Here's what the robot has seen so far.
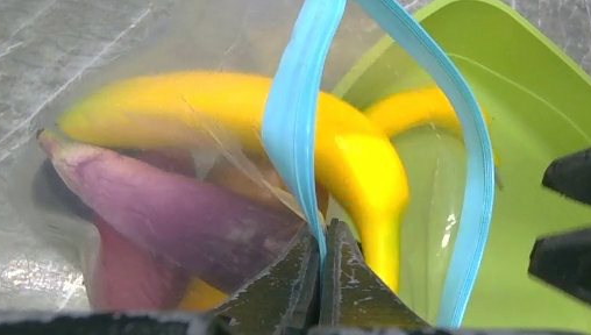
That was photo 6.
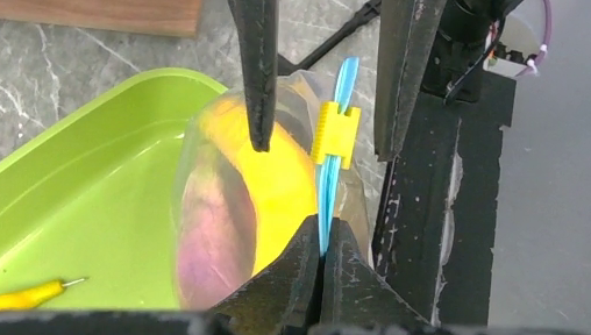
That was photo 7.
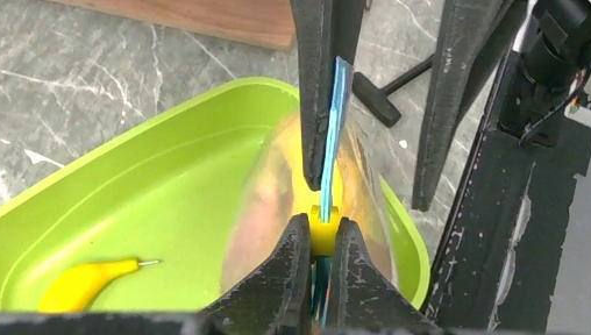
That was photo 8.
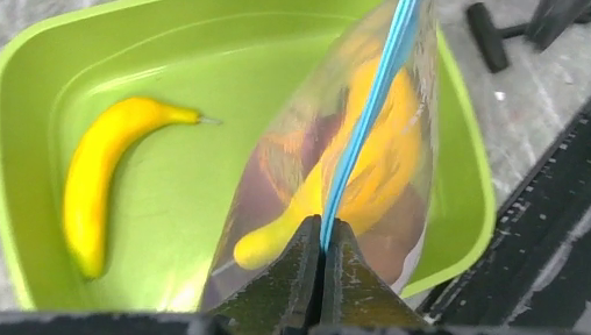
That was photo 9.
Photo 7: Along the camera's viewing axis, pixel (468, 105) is 0.555 m out.
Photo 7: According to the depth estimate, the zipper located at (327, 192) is 0.124 m from the camera.
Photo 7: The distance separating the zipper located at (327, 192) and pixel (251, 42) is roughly 0.040 m.
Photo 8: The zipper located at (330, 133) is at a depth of 0.131 m.
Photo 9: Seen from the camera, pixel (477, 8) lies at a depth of 0.495 m.
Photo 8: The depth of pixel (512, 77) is 0.573 m.
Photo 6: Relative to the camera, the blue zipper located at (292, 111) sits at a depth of 0.135 m.
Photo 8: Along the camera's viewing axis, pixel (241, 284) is 0.095 m out.
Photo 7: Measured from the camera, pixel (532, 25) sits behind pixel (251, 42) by 0.495 m.
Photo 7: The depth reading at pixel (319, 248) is 0.117 m.
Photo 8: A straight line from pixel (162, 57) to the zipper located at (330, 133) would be 0.506 m long.
